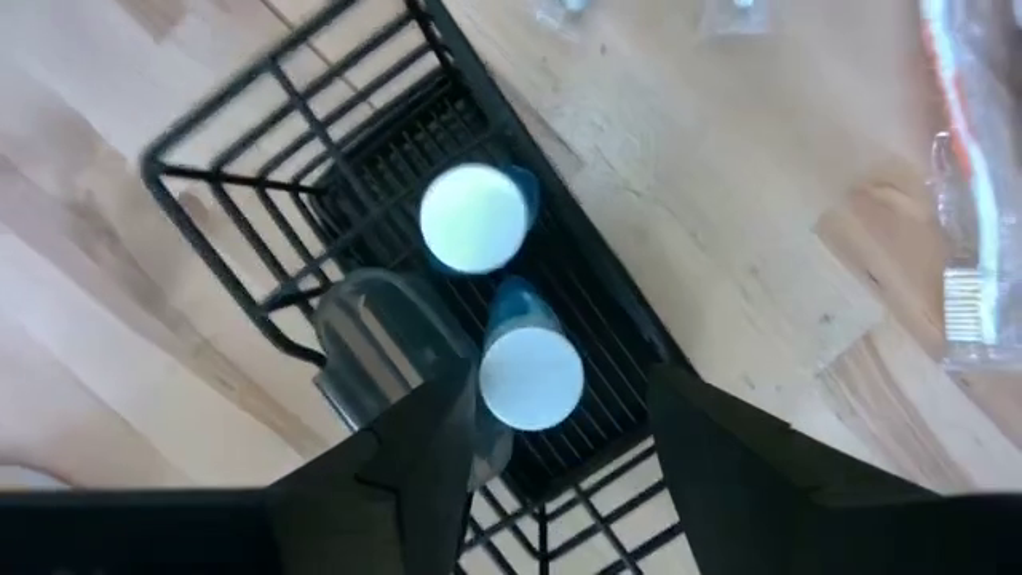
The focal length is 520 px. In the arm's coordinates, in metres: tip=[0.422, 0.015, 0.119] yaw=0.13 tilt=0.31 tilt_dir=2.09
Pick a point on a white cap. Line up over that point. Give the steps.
White cap: at (530, 369)
Spot straight below the gripper: (563, 381)
Gap right in the picture ≈ -0.008 m
Gap up in the picture ≈ 0.003 m
Picture right, in the arm's axes = (cos(yaw), sin(yaw)) = (cos(0.13), sin(0.13)) = (0.992, 0.130)
Picture up, in the arm's axes = (-sin(yaw), cos(yaw)) = (-0.130, 0.992)
Move = gap right × picture right + gap up × picture up = -0.008 × (0.992, 0.130) + 0.003 × (-0.130, 0.992) = (-0.008, 0.002) m
Target = tip + move = (0.422, 0.015) + (-0.008, 0.002) = (0.414, 0.017) m
Distance to move = √((-0.008)² + 0.002²) = 0.008 m
Lined up to begin with (within 0.02 m)? 0.008 < 0.02, so yes
